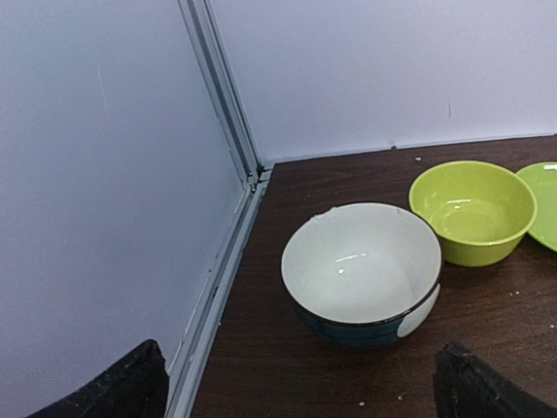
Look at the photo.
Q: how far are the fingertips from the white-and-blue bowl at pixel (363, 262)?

0.172 m.

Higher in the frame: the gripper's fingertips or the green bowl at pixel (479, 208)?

The green bowl at pixel (479, 208).

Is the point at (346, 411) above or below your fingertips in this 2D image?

Below.

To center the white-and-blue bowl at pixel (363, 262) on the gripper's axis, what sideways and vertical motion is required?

0.051 m right, then 0.070 m down.

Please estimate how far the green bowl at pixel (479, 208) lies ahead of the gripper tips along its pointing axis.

0.195 m.

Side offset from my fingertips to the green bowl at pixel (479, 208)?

0.177 m right.

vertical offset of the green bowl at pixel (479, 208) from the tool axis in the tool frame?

0.044 m down.

